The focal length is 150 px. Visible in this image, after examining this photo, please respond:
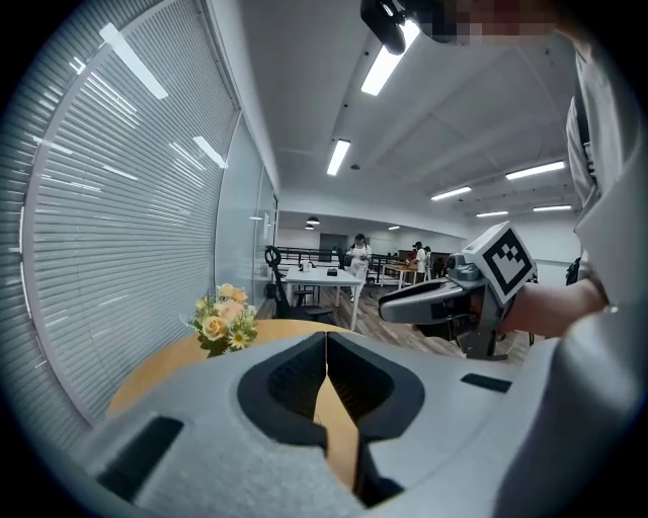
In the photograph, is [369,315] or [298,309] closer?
[298,309]

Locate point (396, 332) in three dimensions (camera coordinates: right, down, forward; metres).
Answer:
(1.073, 1.110, 2.037)

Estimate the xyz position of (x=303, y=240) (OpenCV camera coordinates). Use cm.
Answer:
(-71.1, -60.5, 501.2)

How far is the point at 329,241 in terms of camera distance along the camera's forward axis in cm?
511.2

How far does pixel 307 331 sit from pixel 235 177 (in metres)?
1.465

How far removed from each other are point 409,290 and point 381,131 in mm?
3761

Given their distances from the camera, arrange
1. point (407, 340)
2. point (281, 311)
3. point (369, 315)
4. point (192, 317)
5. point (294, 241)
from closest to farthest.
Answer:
point (192, 317) → point (281, 311) → point (407, 340) → point (369, 315) → point (294, 241)

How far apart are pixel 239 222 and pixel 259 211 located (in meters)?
0.874

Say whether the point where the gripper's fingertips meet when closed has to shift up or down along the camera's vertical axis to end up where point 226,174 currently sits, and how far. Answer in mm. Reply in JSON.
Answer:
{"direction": "up", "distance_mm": 753}

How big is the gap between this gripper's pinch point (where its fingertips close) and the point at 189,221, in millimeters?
1042

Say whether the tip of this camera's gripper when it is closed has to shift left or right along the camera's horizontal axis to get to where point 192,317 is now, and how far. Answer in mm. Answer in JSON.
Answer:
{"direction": "left", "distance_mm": 853}

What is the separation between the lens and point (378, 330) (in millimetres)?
2110

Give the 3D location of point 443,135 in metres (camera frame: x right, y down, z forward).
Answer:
(2.485, -2.580, 2.167)

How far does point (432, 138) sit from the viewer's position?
7.745 feet

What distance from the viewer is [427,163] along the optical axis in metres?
3.282

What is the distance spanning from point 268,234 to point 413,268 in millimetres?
3741

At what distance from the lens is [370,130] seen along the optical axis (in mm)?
2587

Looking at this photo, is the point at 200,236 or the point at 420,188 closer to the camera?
the point at 200,236

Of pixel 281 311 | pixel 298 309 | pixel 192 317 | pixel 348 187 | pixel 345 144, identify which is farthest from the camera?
pixel 348 187

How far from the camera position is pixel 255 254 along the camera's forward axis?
7.551 feet

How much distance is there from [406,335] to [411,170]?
439.2cm

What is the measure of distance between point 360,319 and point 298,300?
4.245 ft

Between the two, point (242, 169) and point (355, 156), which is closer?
point (242, 169)

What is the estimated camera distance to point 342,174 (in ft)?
13.886

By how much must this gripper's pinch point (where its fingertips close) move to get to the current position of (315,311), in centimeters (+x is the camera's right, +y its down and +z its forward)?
(-9.1, 41.9, 121.4)

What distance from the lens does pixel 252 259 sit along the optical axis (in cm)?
213.6

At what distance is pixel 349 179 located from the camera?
14.067 feet
